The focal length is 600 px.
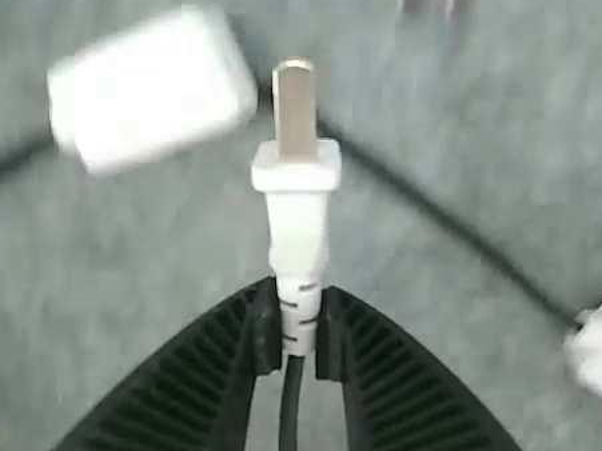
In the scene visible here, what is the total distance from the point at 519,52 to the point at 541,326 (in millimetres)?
95

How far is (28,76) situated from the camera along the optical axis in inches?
7.12

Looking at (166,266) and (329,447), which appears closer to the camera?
(166,266)

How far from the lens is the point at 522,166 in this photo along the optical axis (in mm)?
178

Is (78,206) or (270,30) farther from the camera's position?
(78,206)

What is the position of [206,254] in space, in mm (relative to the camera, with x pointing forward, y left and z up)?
(204, 32, -10)

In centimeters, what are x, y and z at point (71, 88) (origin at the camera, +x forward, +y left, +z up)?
(16.0, 5.9, 3.6)

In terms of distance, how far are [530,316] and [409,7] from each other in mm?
112

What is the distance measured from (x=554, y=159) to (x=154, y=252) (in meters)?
0.13

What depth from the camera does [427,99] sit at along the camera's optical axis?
0.562 feet

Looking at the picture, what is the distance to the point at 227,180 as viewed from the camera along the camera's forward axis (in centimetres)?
19.0

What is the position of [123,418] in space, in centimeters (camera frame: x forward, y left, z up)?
(9.1, 2.6, -2.8)

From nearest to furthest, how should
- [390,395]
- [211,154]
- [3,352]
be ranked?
[390,395] → [211,154] → [3,352]

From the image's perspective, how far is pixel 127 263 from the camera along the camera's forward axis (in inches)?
8.25

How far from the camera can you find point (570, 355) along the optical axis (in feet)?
0.64

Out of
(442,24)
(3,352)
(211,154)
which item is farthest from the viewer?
(3,352)

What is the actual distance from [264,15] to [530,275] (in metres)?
0.12

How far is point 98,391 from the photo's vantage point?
0.24 m

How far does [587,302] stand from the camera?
19.8 centimetres

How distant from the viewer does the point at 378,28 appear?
164 millimetres

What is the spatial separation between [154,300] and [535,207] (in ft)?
0.43

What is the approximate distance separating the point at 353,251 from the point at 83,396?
0.406 ft
